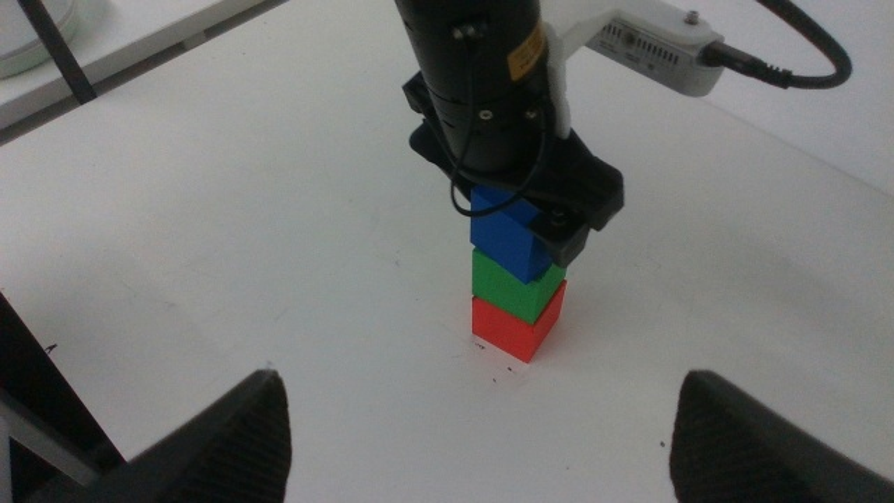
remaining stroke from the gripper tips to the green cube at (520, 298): 0.278 metres.
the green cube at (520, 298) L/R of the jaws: Right.
